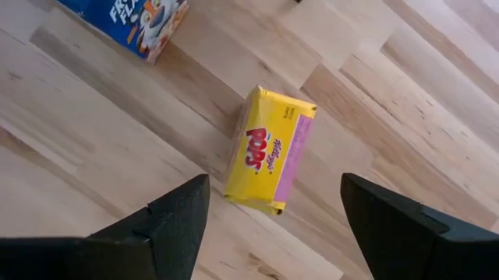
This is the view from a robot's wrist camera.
Not the length, the width: how wide is the yellow box?
[a] 15.1 cm [b] 7.7 cm [c] 29.7 cm [d] 3.9 cm
[d]

Measure longest side of the yellow box.
[a] 7.1 cm [b] 3.3 cm [c] 15.4 cm [d] 33.0 cm
[a]

